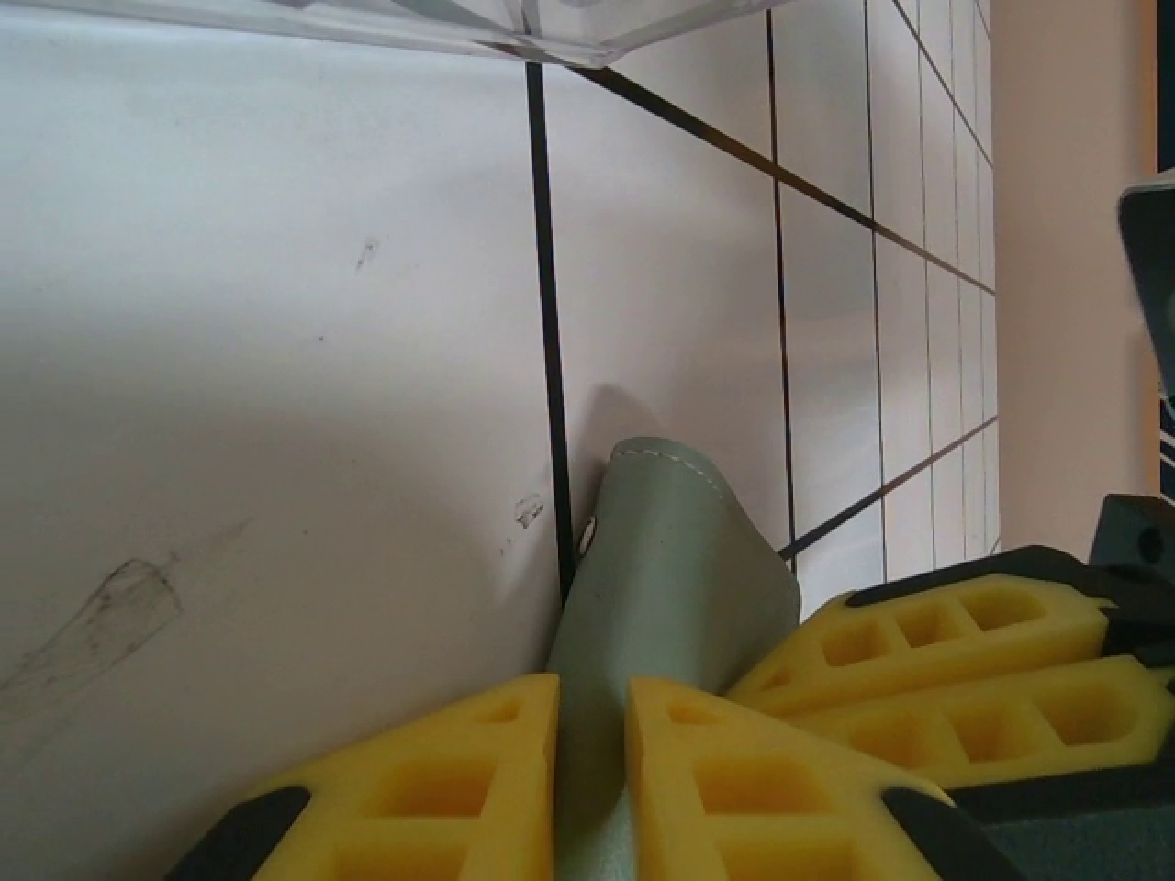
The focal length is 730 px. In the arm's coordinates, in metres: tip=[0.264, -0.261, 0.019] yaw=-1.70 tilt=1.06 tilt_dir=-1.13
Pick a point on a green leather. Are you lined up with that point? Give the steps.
Green leather: pixel (671, 551)
Where the gripper would land, going straight down: (590, 708)
Offset right in the picture ≈ 0.016 m
Offset up in the picture ≈ 0.019 m
Picture right, in the arm's axes = (cos(yaw), sin(yaw)) = (cos(-1.70), sin(-1.70)) = (-0.129, -0.992)
Picture up, in the arm's axes = (-sin(yaw), cos(yaw)) = (0.992, -0.129)
Move = offset right · picture right + offset up · picture up = 0.016 · (-0.129, -0.992) + 0.019 · (0.992, -0.129) = (0.017, -0.018) m
New position = tip + move = (0.264, -0.261) + (0.017, -0.018) = (0.281, -0.279) m
Length of the move = √(0.017² + (-0.018)²) = 0.025 m
Lined up (within 0.02 m)? 0.025 ≥ 0.02, so no
